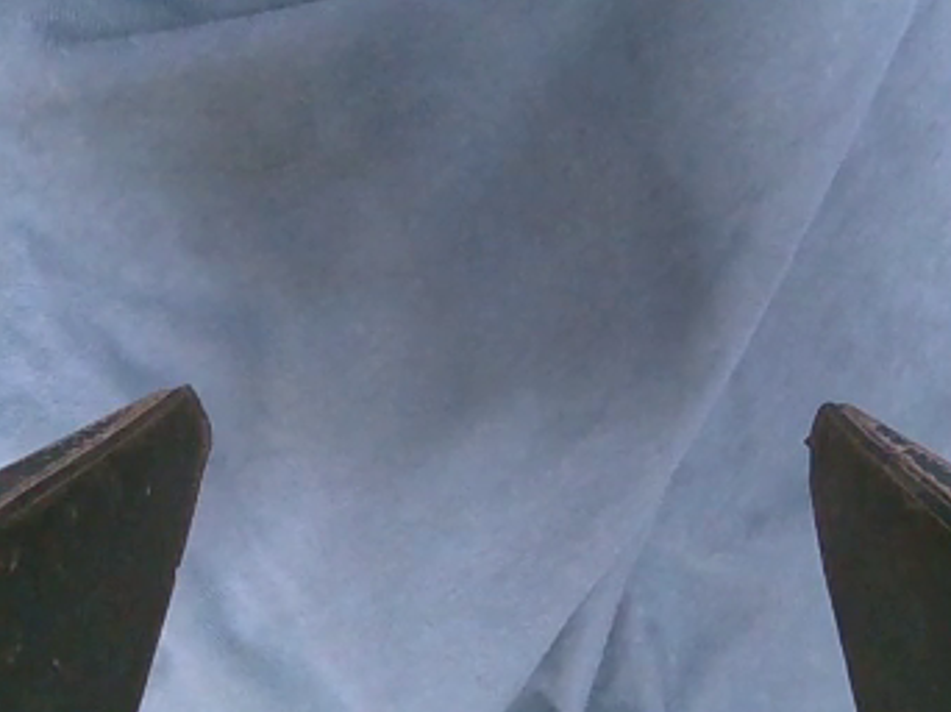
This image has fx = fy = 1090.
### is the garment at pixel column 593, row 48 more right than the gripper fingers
yep

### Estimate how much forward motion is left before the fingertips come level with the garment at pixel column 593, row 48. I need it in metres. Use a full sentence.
The remaining forward travel before the fingers are even with the garment at pixel column 593, row 48 is 0.078 m.

